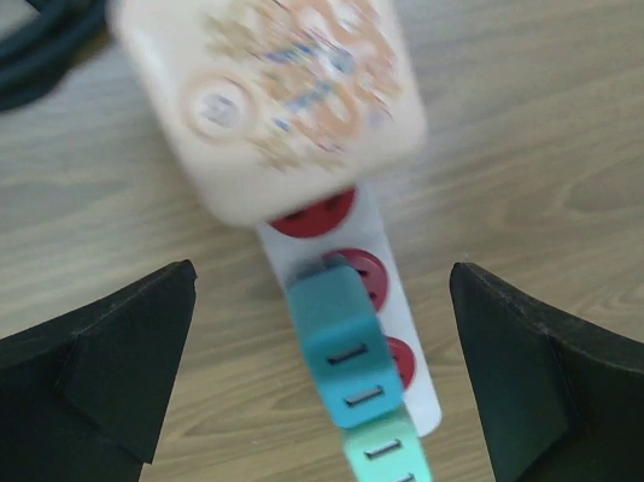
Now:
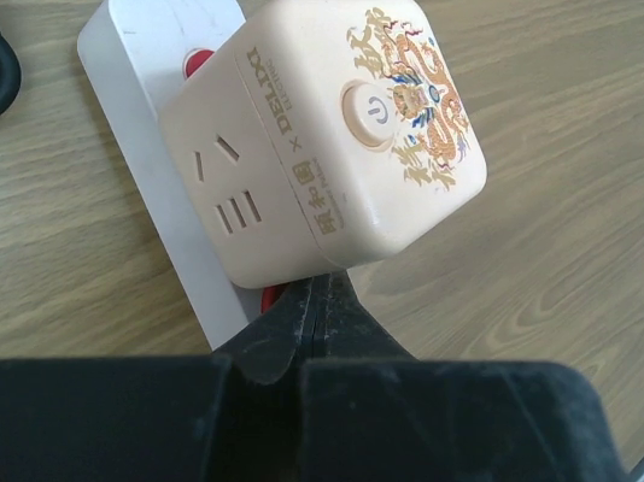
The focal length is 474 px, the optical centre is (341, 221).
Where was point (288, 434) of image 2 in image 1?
on the gripper
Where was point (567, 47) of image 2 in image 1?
out of view
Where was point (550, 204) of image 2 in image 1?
out of view
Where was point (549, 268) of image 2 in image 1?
out of view
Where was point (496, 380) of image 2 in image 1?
on the gripper
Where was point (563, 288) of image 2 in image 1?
out of view
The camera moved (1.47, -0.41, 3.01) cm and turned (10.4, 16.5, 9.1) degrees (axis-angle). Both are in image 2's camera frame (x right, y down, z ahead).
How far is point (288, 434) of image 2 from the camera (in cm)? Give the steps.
In image 1: it moves with the camera, so can't triangulate
Depth ≈ 5.5 cm
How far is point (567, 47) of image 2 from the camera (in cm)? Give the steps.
In image 1: out of view, so can't triangulate
Depth ≈ 26.9 cm
